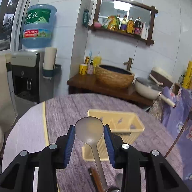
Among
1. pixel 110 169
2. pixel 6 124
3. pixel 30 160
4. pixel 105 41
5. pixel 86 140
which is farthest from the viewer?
pixel 105 41

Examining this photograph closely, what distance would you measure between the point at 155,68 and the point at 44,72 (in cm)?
109.1

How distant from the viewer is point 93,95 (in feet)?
2.206

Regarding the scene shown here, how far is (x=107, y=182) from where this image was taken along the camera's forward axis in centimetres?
21.2

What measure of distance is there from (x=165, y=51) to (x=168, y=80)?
41.4 cm

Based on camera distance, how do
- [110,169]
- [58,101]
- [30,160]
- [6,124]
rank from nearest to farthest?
[30,160] < [110,169] < [58,101] < [6,124]

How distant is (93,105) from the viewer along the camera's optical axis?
570 mm

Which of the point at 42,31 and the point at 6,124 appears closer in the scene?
the point at 42,31

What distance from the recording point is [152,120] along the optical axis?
1.776ft

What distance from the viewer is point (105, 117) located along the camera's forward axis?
273 mm

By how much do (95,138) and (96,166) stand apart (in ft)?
0.738

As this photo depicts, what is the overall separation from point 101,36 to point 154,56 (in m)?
0.684

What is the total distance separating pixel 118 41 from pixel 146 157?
1223 mm

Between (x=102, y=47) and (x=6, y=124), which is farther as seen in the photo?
(x=102, y=47)

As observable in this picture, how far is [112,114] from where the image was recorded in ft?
0.896

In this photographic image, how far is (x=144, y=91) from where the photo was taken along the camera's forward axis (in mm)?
792

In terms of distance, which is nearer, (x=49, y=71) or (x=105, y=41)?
(x=49, y=71)

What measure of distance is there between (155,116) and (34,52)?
112.9 centimetres

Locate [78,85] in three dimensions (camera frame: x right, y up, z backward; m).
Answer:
(-0.153, 0.091, -0.854)

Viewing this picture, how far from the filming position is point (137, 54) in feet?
3.512

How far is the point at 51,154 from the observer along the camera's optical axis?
6.3 cm

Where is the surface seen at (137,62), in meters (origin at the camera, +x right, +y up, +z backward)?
(0.503, 0.409, -1.112)

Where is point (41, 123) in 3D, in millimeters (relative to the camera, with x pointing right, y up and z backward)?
(-221, -111, -357)
